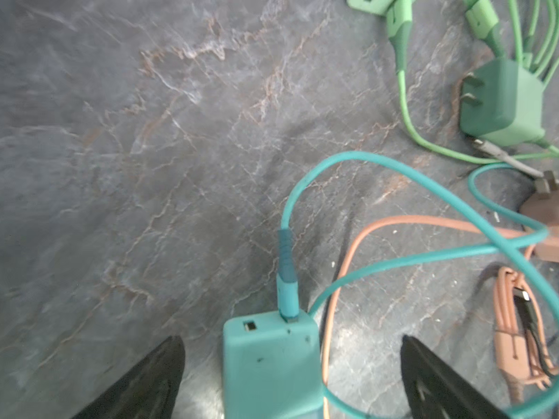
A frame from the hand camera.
With the spot at pixel (244, 152) as zero, what's the depth of the spot at pixel (496, 301)? Use mm. Answer in a sentence.
I'd say 40 millimetres.
How long would a straight line from the spot at pixel (353, 318) to the spot at pixel (244, 152) be? Use mm. Tell me briefly.
About 108 millimetres.
Tell me how far it is between the teal plug at (271, 366) and the spot at pixel (323, 175). Use mm. Tell me briefly.
Roughly 91 millimetres.
From where this photo was taken, how far away is the teal plug at (271, 366)? Use mm. Tell me briefly.
Close to 91 millimetres.
Checking: how far is the spot at pixel (323, 175) from my camera right now? Use mm. Answer in a sentence.
It's 133 millimetres away.
